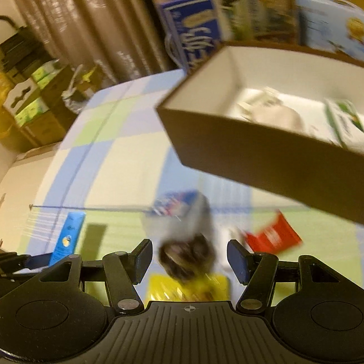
Question: Looking at this photo, what's the depth of the green-and-white carton located at (x=346, y=126)?
Answer: 25.1 centimeters.

Question: Report the depth value at the spot at (x=211, y=65).
Answer: 32.8 centimeters.

Question: If I'm looking through this camera, how far away is the spot at (x=32, y=88)?
Answer: 114.4 centimeters.

Question: From where this photo was taken, how far away is the spot at (x=277, y=79)?
Answer: 35.7 centimeters.

Question: Calculate the distance from the green-and-white carton located at (x=346, y=126) to the spot at (x=28, y=96).
Answer: 165.2 centimeters.

